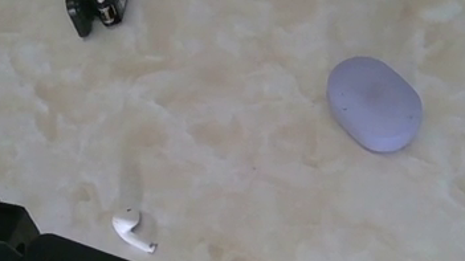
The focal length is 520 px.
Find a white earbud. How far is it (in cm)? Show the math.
Location: (125, 221)
Opposite edges: (123, 212), (141, 249)
Apparent span = √((141 - 123)² + (249 - 212)²) = 41 px
True span ≈ 2.5 cm
Depth = focal length · true span / apparent span = 520 · 2.5 / 41 = 31.7 cm
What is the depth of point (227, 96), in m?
0.34
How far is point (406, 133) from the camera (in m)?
0.28
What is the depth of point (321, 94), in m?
0.33
